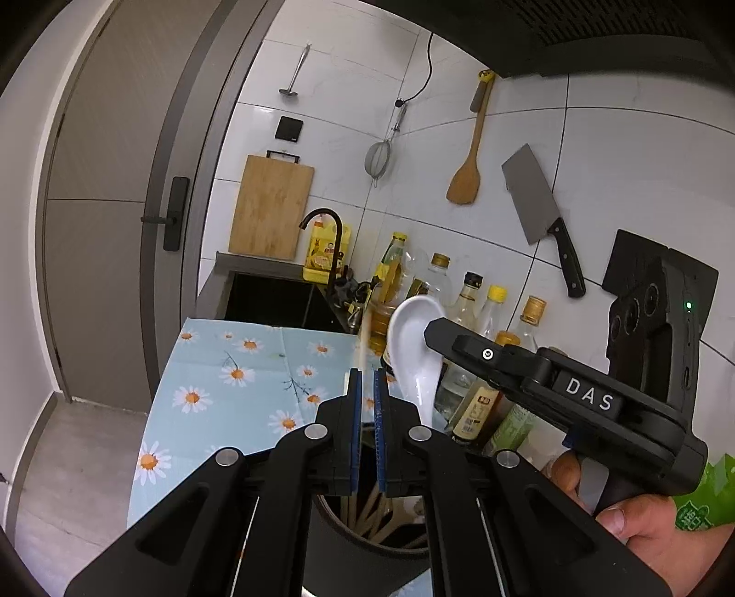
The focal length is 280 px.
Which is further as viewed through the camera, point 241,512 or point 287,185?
point 287,185

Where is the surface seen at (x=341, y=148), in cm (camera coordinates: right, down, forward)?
(-10.8, -61.0, 96.3)

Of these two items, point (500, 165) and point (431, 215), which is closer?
point (500, 165)

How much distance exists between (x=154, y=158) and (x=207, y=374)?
91.4cm

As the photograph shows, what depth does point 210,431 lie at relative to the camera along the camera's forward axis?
302 millimetres

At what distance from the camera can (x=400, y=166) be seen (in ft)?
2.84

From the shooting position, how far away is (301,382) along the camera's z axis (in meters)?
0.47

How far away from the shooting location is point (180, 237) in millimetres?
883

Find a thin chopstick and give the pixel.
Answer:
[365,340]

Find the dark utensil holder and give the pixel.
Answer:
(359,570)

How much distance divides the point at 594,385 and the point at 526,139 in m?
0.54

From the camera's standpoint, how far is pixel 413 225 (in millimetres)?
766

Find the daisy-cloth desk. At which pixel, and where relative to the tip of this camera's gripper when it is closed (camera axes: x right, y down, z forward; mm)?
(221,381), offset (-238, 85, 271)

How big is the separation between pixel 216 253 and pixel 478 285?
92.7cm

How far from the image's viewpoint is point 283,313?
1.04 meters

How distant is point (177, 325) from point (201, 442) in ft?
3.10

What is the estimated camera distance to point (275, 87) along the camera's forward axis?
0.78 m

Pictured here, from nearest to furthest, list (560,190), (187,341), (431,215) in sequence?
(560,190), (187,341), (431,215)

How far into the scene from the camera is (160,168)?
748 mm

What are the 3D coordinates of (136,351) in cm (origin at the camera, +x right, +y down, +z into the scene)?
(-106.2, 20.1, 96.0)
